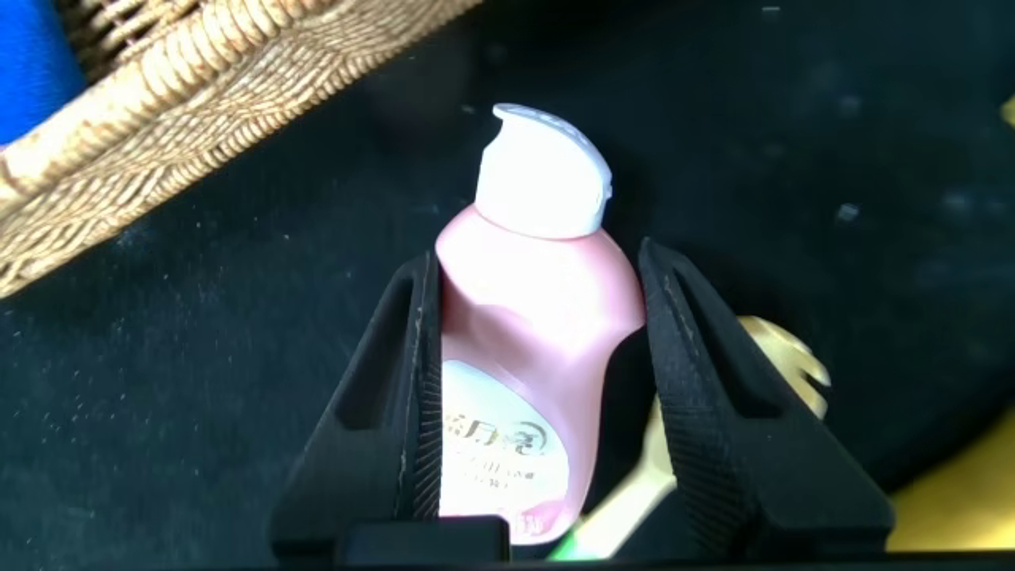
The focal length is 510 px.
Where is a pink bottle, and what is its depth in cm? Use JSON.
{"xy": [544, 308], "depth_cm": 11.1}
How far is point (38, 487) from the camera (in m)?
0.212
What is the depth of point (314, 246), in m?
0.163
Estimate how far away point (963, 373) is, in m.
0.148
